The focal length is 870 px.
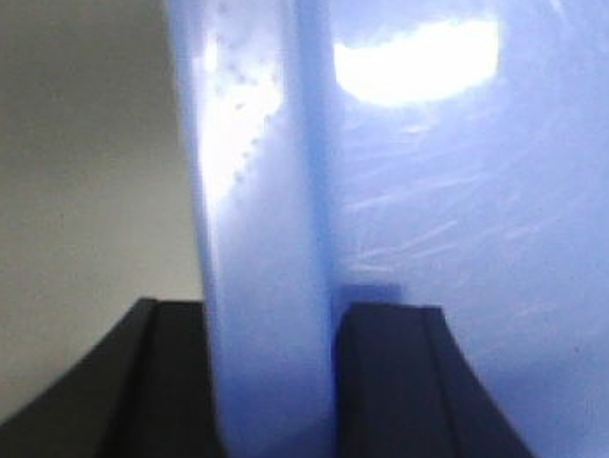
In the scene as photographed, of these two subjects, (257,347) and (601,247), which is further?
(601,247)

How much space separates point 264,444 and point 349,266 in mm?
44

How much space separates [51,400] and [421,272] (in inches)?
2.45

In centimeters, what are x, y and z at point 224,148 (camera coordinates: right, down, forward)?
(-0.8, -0.8, 8.7)

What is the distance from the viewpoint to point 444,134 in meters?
0.126

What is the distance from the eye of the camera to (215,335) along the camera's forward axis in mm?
90

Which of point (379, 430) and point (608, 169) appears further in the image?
point (608, 169)

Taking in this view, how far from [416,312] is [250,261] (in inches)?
1.13

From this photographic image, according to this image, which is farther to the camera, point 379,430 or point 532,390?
point 532,390

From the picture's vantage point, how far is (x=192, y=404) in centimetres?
9.3

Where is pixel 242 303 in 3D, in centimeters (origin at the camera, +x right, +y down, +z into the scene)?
(-0.6, 0.8, 9.0)

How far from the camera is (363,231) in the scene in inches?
5.10

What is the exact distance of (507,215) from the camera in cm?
13.0

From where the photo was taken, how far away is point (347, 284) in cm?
13.1

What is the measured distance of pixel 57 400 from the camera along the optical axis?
8.6 centimetres

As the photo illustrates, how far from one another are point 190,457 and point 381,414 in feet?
0.062

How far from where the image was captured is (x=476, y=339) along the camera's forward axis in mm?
136

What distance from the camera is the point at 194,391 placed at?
0.310ft

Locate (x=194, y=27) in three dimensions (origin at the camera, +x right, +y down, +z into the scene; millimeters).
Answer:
(-11, -20, 84)
